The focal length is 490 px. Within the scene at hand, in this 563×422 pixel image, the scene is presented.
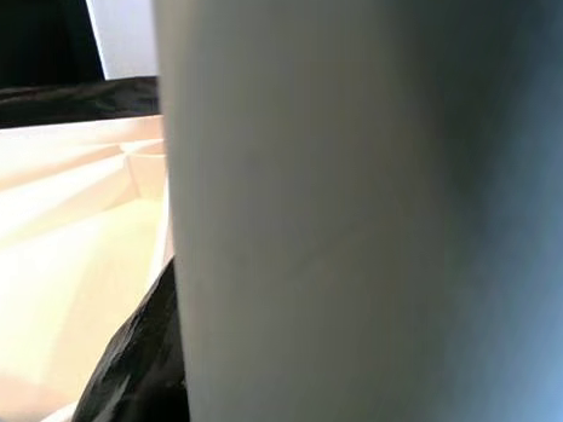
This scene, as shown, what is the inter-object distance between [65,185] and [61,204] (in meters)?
0.012

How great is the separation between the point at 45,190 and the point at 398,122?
0.279m

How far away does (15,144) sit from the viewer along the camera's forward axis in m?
0.342

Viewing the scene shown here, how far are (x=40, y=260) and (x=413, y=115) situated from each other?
25.2 centimetres

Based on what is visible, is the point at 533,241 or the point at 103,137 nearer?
the point at 533,241

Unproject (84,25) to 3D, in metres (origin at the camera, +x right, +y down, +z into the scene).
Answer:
(-0.240, -0.226, 0.588)

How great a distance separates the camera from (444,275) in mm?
43

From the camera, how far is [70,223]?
27.7cm

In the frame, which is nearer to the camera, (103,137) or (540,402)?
(540,402)

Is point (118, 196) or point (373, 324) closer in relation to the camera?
point (373, 324)

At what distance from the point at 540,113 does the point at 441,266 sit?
0.049 ft

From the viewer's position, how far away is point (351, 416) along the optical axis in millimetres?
50

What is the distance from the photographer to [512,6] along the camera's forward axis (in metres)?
0.034

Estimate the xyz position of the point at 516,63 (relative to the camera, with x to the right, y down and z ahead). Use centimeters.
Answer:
(1.8, -1.1, 3.6)

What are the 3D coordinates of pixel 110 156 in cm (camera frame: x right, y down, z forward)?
(-10.9, -3.5, 31.3)

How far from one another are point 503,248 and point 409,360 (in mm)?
14

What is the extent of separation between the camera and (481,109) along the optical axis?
37mm

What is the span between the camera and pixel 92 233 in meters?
0.268

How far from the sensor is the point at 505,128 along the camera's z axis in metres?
0.037

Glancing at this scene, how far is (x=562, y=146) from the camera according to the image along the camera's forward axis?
0.038m

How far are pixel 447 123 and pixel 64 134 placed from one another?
354mm
